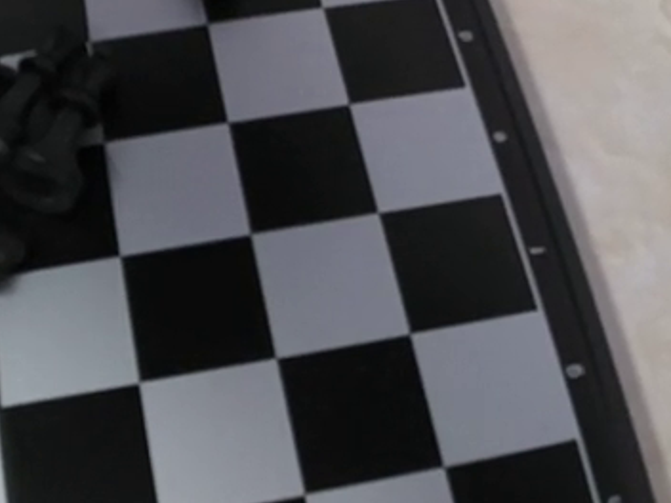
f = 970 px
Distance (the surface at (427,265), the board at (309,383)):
4.1 cm
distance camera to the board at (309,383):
21.8 cm
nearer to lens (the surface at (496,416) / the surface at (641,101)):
the surface at (496,416)
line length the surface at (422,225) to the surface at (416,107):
3.4 cm
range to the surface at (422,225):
23.6 cm
